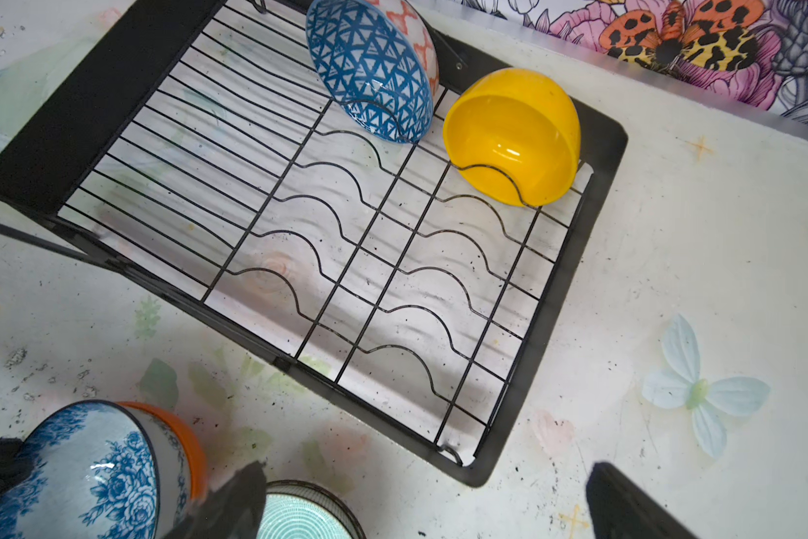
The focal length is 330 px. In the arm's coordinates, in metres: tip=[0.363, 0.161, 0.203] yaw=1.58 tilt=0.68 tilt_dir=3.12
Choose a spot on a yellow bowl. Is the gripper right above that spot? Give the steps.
Yellow bowl: pixel (510, 124)
Where the gripper would land: (418, 409)
Offset right in the image ≈ 0.076 m
Offset up in the image ≈ 0.217 m
Image right, in the arm's axes = (cos(yaw), sin(yaw)) = (cos(1.58), sin(1.58)) = (-0.009, 1.000)
Image up, in the arm's axes = (-sin(yaw), cos(yaw)) = (-1.000, -0.009)
Move = offset right × image right + offset up × image up = 0.076 × (-0.009, 1.000) + 0.217 × (-1.000, -0.009) = (-0.218, 0.074) m
Goal = tip + move = (0.363, 0.161) + (-0.218, 0.074) = (0.145, 0.235) m
Distance to move = √((-0.218)² + 0.074²) = 0.230 m
Lined up (within 0.02 m)? 0.230 ≥ 0.02, so no
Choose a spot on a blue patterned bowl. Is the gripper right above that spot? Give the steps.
Blue patterned bowl: pixel (373, 55)
Where the gripper would land: (418, 409)
Offset right in the image ≈ -0.041 m
Offset up in the image ≈ 0.292 m
Image right, in the arm's axes = (cos(yaw), sin(yaw)) = (cos(1.58), sin(1.58)) = (-0.009, 1.000)
Image up, in the arm's axes = (-sin(yaw), cos(yaw)) = (-1.000, -0.009)
Move = offset right × image right + offset up × image up = -0.041 × (-0.009, 1.000) + 0.292 × (-1.000, -0.009) = (-0.292, -0.044) m
Goal = tip + move = (0.363, 0.161) + (-0.292, -0.044) = (0.071, 0.117) m
Distance to move = √((-0.292)² + (-0.044)²) = 0.295 m
Lined up (within 0.02 m)? 0.295 ≥ 0.02, so no
